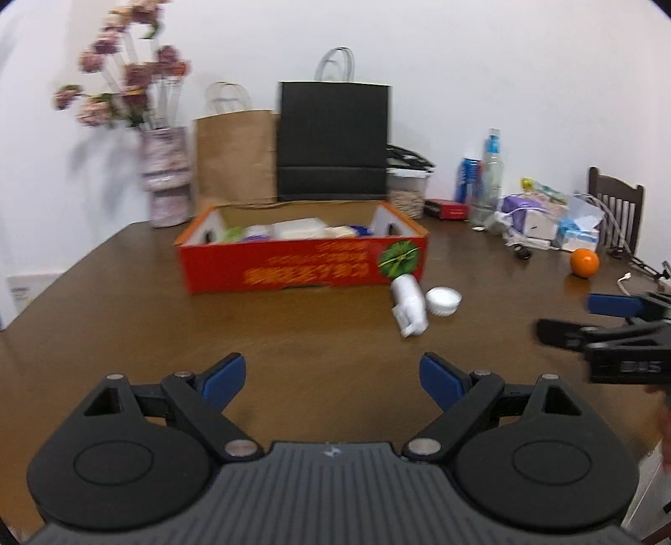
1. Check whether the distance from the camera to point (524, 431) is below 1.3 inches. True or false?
false
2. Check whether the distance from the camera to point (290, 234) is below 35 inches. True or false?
true
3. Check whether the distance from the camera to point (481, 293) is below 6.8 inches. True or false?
false
